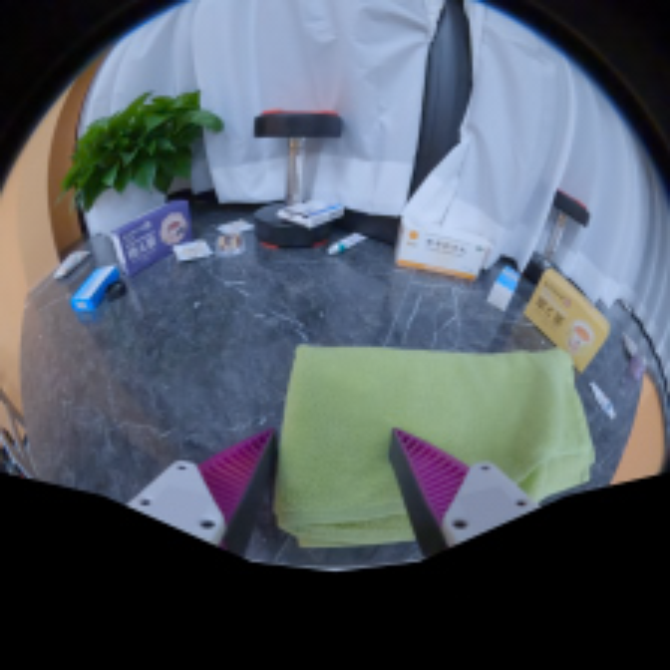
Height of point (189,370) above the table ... 0.000 m
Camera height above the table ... 0.217 m
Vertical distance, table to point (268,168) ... 0.129 m
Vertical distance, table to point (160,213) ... 0.091 m
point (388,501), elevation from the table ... 0.026 m
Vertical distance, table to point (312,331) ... 0.000 m
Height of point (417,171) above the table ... 0.169 m
